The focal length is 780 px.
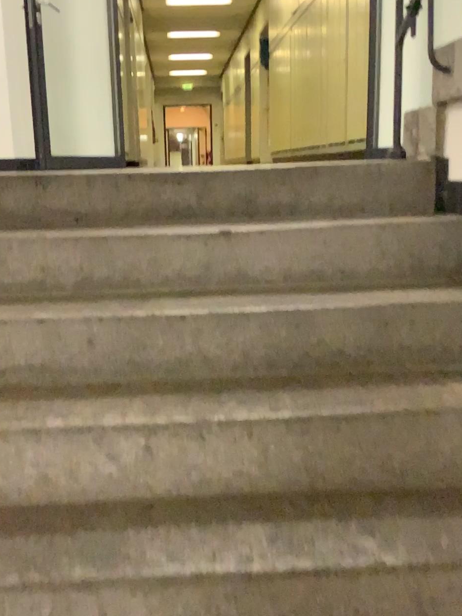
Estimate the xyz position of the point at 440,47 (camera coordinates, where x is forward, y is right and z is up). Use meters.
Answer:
(2.10, 0.55, 0.68)

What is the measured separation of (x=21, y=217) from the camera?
2.21 metres

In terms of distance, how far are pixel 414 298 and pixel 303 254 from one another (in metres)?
0.34

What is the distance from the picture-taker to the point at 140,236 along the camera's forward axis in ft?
6.65

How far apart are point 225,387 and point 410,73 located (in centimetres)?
121

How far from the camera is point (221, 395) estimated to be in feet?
5.31

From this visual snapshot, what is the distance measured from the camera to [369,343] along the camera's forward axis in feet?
6.03

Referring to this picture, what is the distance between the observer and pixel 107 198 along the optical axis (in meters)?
2.19

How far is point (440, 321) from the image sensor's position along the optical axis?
5.97 ft

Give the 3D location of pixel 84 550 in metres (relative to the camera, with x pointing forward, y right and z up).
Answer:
(1.28, -0.24, -0.41)

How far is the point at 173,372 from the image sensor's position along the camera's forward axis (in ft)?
5.92

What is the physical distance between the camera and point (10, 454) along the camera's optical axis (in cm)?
149

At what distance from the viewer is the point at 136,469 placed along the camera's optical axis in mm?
1510

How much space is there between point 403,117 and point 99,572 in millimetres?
1743

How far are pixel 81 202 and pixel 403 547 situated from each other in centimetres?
131

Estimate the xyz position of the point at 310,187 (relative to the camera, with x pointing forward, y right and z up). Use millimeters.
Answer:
(2227, 224, 338)

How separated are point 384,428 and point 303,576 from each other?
1.30 ft
